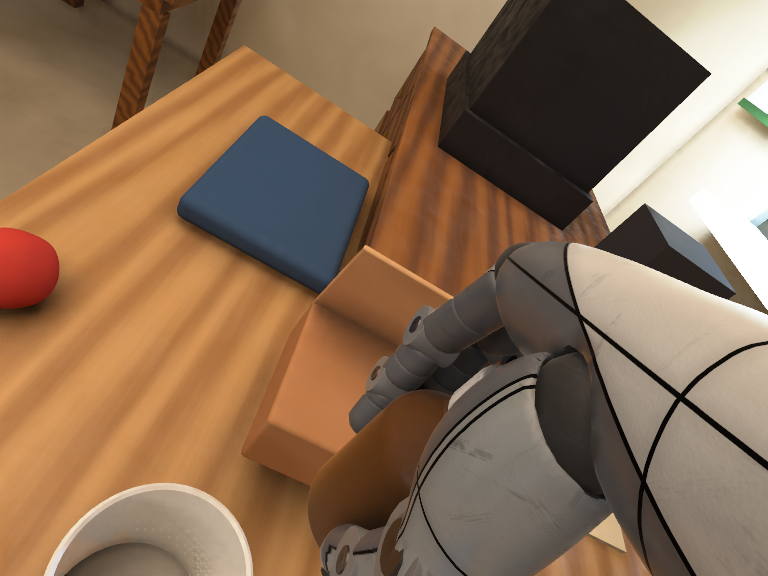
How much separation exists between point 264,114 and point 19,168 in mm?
1059

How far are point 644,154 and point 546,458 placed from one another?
2.662 meters

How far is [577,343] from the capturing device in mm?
86

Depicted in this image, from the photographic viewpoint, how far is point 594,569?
563 mm

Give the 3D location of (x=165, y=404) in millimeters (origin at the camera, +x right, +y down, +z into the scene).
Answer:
(-186, 99, 420)

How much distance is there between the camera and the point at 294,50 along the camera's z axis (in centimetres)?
228.2

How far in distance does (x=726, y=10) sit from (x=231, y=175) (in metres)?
2.273

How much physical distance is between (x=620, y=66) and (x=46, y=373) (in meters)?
0.876

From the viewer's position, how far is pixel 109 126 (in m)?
1.754

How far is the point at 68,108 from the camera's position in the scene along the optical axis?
5.585ft

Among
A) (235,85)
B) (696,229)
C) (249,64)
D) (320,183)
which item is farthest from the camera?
(696,229)

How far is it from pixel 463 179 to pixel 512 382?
2.671 feet

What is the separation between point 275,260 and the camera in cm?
57.8

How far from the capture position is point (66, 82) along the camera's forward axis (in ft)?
5.845

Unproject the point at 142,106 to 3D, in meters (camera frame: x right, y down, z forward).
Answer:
(-0.824, -0.619, 1.683)

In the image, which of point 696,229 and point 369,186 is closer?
point 369,186

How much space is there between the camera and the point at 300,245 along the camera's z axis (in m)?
0.596

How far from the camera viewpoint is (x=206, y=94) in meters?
0.767

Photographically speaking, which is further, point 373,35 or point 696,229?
point 373,35

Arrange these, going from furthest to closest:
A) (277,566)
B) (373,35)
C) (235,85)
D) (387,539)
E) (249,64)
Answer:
(373,35)
(249,64)
(235,85)
(277,566)
(387,539)

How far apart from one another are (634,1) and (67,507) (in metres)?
2.433

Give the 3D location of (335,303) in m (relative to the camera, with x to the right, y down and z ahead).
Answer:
(-0.043, 0.014, 0.437)
